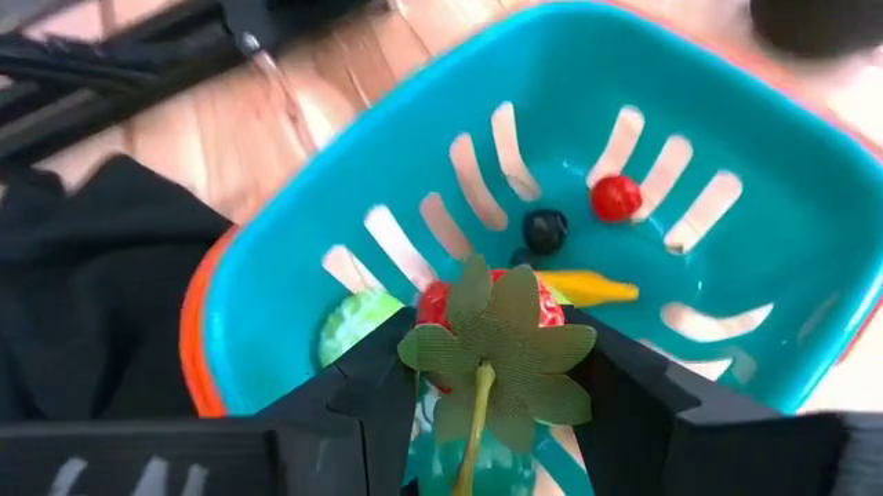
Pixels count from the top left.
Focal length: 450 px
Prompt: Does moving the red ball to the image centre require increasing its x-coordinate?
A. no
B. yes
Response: A. no

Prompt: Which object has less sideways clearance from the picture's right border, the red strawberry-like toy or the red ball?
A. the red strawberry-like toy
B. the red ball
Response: B. the red ball

